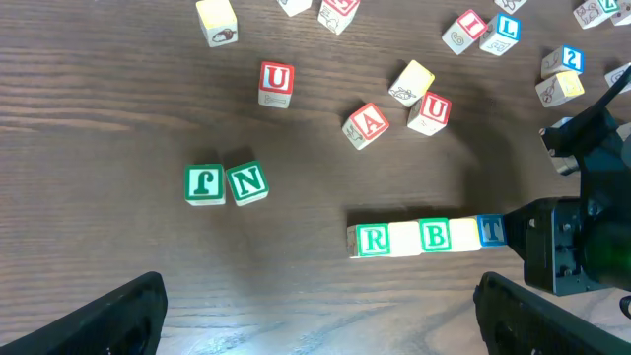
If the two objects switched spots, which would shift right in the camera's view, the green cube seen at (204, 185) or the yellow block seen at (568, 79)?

the green cube

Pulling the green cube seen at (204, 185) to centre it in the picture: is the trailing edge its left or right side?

left

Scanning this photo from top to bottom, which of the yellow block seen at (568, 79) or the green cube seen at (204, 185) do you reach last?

the green cube

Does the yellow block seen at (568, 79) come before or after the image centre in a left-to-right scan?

after

